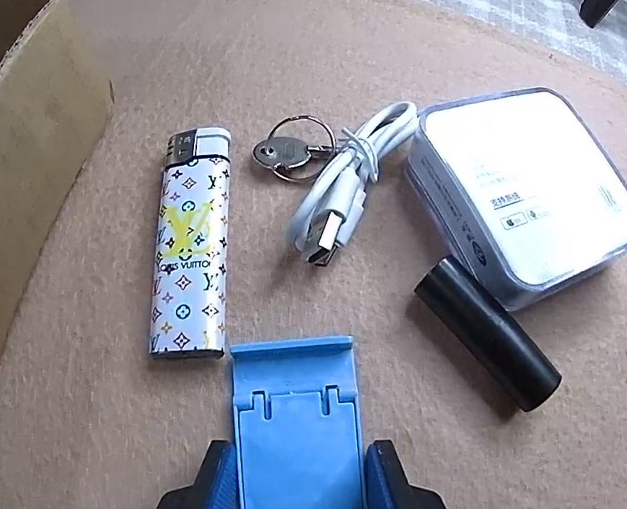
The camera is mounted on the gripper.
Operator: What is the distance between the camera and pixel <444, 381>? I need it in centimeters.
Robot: I'd estimate 12.7 cm.
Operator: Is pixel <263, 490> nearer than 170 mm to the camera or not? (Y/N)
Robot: Y
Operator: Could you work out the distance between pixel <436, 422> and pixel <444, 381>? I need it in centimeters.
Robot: ~1.3 cm
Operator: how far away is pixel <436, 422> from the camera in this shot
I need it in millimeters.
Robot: Estimated at 121 mm.
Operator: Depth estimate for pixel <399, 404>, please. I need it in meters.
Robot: It's 0.124 m away.
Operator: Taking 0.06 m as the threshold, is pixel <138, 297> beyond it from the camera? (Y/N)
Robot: Y
